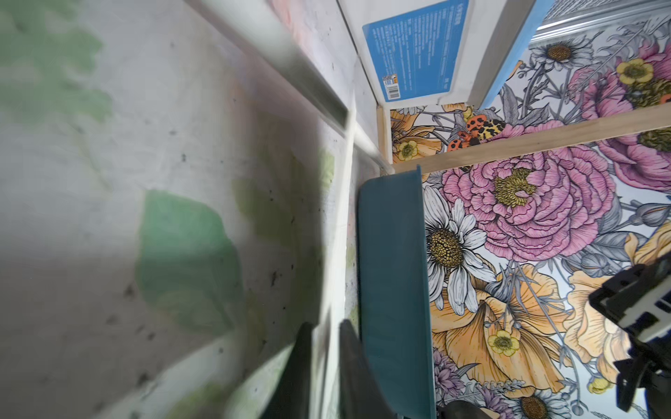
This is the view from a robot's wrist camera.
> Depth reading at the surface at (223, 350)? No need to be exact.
8 cm.
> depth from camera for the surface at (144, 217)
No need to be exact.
6 cm.
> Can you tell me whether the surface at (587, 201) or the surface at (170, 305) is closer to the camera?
The surface at (170, 305).
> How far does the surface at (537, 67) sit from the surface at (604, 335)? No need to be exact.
63 cm.
